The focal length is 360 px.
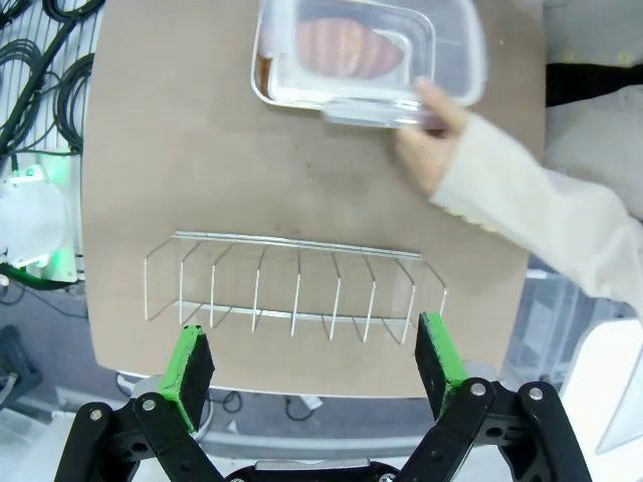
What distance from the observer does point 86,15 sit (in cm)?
44.3

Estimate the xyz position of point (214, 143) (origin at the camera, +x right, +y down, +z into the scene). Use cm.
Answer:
(-12.3, -12.1, 39.9)

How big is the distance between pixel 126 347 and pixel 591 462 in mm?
987

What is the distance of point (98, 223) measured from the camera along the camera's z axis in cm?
41.0

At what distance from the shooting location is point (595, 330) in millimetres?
490

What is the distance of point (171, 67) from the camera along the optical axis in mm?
375

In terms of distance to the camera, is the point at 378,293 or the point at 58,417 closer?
the point at 378,293

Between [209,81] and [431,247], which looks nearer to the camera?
[209,81]

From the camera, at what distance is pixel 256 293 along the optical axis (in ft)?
1.332

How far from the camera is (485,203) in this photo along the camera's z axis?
29.3 centimetres

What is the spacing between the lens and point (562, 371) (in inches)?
56.62

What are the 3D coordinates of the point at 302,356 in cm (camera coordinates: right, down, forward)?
(-2.4, 14.1, 46.0)

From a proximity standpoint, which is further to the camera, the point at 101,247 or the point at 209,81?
the point at 101,247

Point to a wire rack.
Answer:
(290, 291)

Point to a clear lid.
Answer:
(374,52)

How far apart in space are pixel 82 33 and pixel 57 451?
171.9cm

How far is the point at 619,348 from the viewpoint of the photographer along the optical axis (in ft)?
1.660

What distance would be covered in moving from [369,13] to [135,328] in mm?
485

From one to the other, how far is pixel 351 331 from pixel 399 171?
0.677 ft
